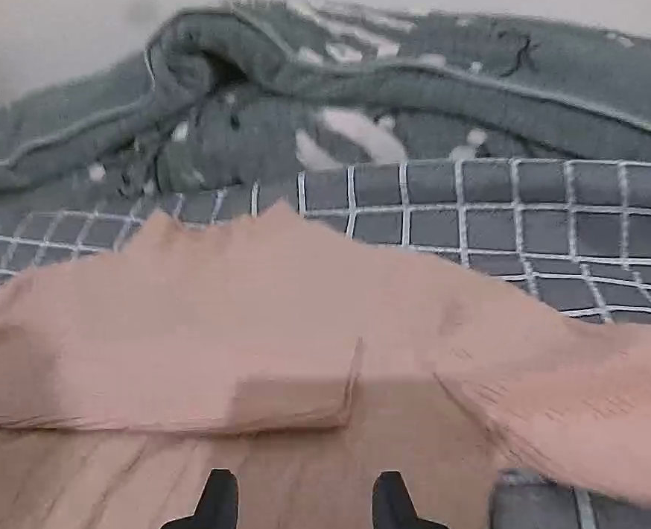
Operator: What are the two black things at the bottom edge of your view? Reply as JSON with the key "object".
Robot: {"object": "gripper fingers"}
Operator: From where this photo was taken, how far away is the pink sweater seen at (109,500)?
Robot: 6.0 in
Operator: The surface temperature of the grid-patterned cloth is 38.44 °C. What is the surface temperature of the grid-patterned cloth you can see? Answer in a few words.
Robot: 38.44 °C
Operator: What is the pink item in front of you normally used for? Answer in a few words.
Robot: Wearing on the upper body
Operator: which one closer to camera, the point at (36,431) or the checked grey bedcover seen at (631,218)?
Robot: the point at (36,431)
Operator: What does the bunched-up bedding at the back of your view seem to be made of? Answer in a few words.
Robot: Soft fabric
